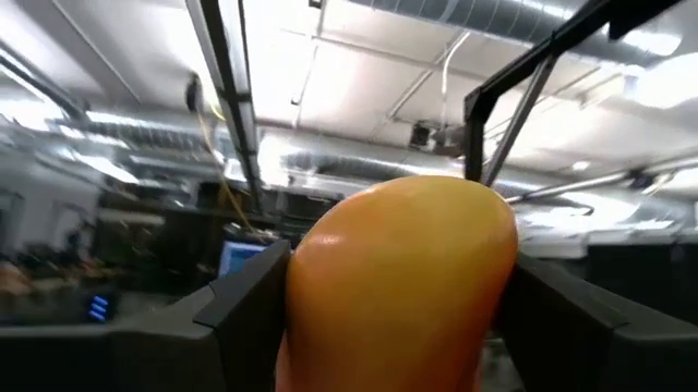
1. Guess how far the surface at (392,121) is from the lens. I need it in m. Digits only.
3.831
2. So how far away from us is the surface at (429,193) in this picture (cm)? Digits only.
8.6
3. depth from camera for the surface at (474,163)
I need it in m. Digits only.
0.754
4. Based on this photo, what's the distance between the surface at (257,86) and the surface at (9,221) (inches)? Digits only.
134.3
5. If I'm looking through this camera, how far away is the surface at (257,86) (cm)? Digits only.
340.1
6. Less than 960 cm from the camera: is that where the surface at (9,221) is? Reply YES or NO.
YES
